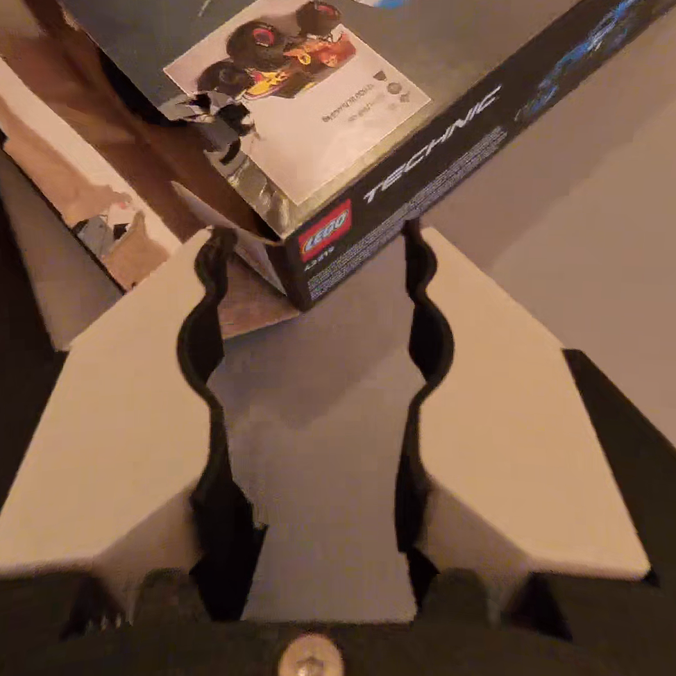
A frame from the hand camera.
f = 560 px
From the camera's viewpoint, the closer of the surface at [94, 564] and the surface at [396, 402] is the surface at [94, 564].
The z-distance from the camera to the surface at [503, 381] is 8.8 cm.
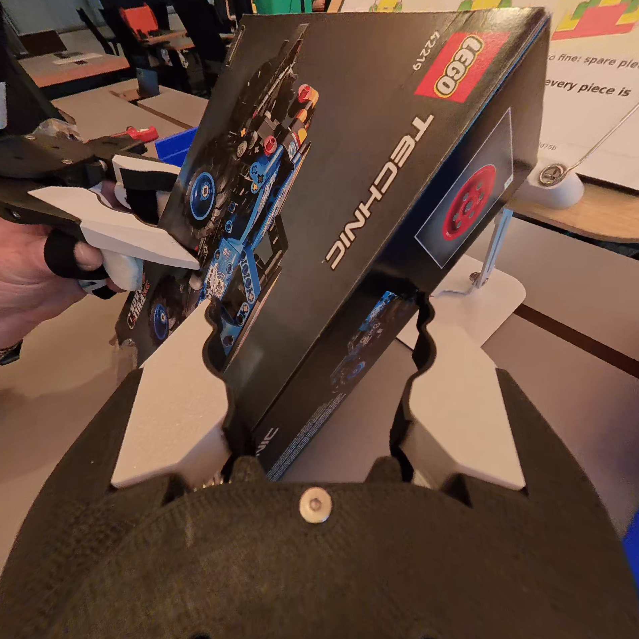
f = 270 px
From the camera's viewpoint, the closer of the surface at [484, 431] and the surface at [44, 466] is the surface at [484, 431].
The z-distance from the camera to the surface at [474, 293] is 32.2 cm.
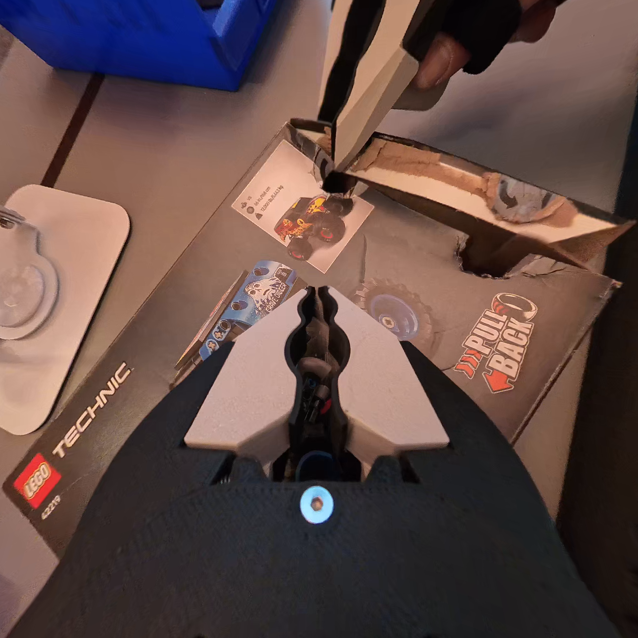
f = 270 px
From the camera's viewpoint, the closer of the surface at [89, 416] and the surface at [501, 408] is the surface at [501, 408].
The z-distance from the camera to the surface at [17, 165] is 30.5 cm.
